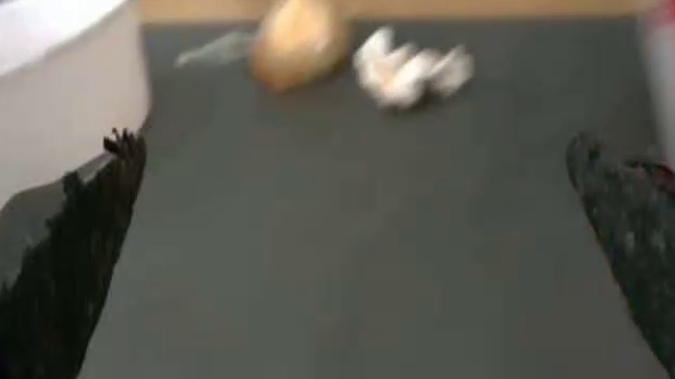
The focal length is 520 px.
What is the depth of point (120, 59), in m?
0.42
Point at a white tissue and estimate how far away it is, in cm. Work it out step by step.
Pixel: (397, 77)
Edges: (353, 58), (461, 86)
Apparent span = √((461 - 353)² + (86 - 58)²) = 112 px
True span ≈ 8.8 cm
Depth = focal length × true span / apparent span = 520 × 8.8 / 112 = 40.9 cm
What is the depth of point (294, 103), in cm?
45.4
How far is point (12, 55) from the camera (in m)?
0.53
